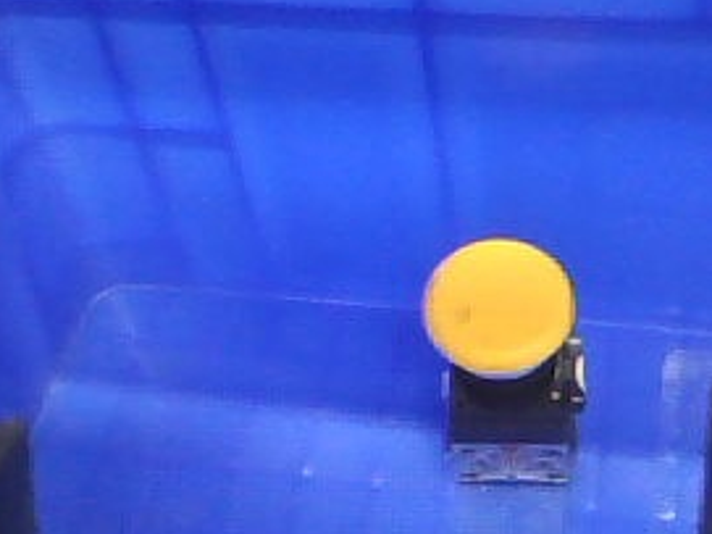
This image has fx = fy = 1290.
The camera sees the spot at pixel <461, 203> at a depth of 0.38 m.
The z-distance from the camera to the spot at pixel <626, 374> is 0.40 m.
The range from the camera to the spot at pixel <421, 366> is 0.41 m.
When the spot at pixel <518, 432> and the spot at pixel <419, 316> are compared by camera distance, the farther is the spot at pixel <419, 316>.
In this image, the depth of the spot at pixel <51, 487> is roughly 0.41 m.
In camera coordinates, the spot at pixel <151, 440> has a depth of 0.41 m.
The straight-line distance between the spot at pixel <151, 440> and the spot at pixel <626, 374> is 0.15 m.
